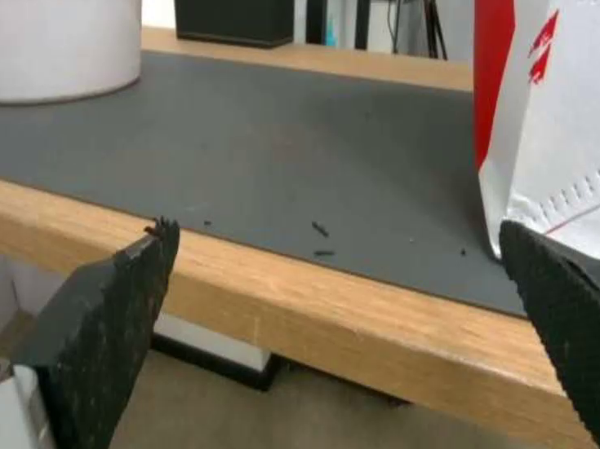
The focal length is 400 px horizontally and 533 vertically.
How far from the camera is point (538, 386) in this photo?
173mm

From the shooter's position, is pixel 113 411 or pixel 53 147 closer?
pixel 113 411

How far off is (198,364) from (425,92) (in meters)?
1.011

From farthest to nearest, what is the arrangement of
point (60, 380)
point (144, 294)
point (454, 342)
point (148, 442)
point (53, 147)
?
point (148, 442) → point (53, 147) → point (454, 342) → point (144, 294) → point (60, 380)

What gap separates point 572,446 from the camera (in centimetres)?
17.4

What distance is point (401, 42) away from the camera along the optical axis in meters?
2.024

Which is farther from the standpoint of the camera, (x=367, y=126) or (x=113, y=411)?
(x=367, y=126)

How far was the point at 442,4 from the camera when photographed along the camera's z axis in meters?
2.652

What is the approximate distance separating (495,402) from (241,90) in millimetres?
392

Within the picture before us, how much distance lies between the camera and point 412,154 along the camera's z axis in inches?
13.50

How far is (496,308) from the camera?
0.657ft

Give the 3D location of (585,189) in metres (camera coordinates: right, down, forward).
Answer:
(0.140, -0.013, 0.189)

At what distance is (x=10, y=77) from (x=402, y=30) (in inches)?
75.29

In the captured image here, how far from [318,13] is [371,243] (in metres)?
0.814

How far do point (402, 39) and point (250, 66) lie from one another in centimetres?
165.4

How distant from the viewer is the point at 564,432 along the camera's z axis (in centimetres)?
17.4

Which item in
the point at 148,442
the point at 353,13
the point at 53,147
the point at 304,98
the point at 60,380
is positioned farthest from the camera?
the point at 353,13

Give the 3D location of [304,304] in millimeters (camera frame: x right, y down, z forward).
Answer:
(3, 31, 207)

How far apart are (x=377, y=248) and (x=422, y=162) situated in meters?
0.120

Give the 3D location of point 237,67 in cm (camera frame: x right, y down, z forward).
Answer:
(-9.0, -17.3, 58.8)

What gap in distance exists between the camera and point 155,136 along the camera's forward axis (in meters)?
0.364

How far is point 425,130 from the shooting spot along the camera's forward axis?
1.287ft

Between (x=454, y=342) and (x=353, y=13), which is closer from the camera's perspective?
(x=454, y=342)
